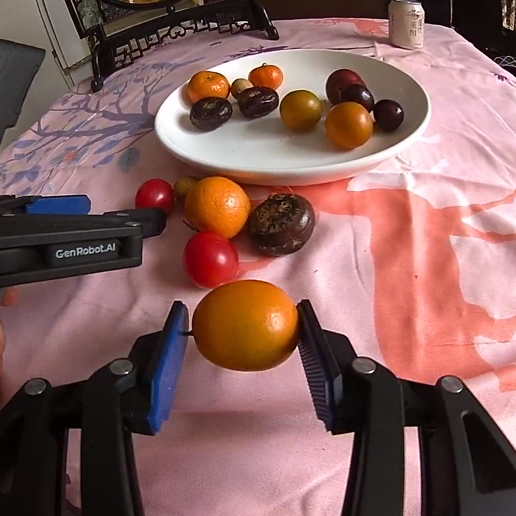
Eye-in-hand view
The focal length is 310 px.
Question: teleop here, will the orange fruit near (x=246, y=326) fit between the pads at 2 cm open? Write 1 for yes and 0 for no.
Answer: 0

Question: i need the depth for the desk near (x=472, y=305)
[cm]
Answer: Roughly 12.9 cm from the viewpoint.

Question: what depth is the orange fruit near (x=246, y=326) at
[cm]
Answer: Around 10.1 cm.

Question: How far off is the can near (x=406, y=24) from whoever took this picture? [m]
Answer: Roughly 0.363 m from the viewpoint.

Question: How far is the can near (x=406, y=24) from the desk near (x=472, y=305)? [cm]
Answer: Close to 47.0 cm.

